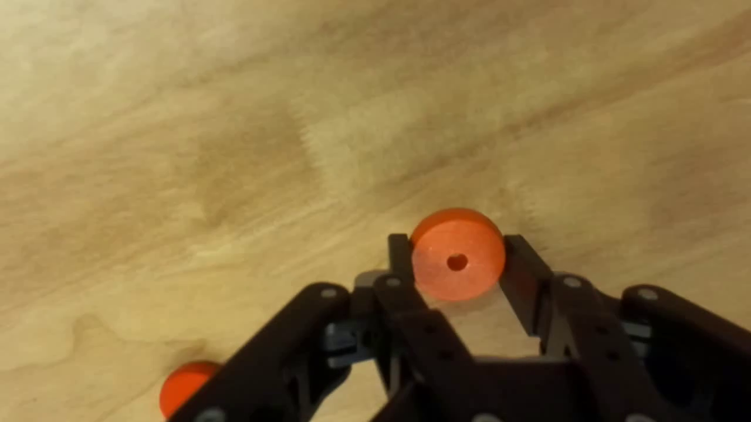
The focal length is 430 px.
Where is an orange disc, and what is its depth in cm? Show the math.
Location: (457, 238)
Endpoints: (453, 209), (463, 299)
Size in the image = √((463 - 453)² + (299 - 209)²) = 91 px
Actual size ≈ 3.5 cm
Depth = focal length · actual size / size in the image = 430 · 3.5 / 91 = 16.5 cm
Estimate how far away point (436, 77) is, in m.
0.180
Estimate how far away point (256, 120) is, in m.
0.185
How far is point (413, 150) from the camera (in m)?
0.187
